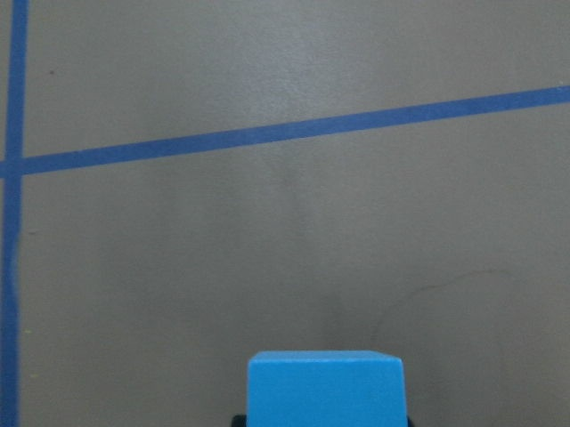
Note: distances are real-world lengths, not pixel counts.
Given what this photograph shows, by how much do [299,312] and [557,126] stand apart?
6.83 inches

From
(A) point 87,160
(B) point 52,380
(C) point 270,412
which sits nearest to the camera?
(C) point 270,412

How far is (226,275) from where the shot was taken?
0.21 metres

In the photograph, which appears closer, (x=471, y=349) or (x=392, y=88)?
(x=471, y=349)

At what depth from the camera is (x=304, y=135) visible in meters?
0.23

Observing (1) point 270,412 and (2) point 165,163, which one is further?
(2) point 165,163

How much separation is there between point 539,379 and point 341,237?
11.3 cm

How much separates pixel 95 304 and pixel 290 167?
4.75 inches

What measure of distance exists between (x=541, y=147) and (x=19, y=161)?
28.4 cm

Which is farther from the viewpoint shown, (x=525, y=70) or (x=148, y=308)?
(x=525, y=70)

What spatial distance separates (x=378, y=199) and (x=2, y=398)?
8.18 inches

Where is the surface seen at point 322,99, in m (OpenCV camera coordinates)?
(0.021, -0.063, 0.231)

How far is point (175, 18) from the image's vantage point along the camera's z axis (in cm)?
24.6

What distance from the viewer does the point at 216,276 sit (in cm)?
20.6

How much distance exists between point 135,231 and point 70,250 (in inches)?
1.34

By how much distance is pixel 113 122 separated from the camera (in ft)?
0.75

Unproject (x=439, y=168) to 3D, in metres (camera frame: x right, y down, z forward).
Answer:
(0.082, -0.023, 0.220)

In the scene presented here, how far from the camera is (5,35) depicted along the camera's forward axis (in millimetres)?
245

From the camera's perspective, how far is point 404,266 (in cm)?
20.7

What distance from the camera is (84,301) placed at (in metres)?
0.20

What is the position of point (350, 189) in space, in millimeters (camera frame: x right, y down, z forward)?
(34, -12, 217)

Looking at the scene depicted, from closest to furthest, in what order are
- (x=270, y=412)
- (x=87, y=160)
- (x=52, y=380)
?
(x=270, y=412) < (x=52, y=380) < (x=87, y=160)

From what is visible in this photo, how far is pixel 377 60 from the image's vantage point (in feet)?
0.78
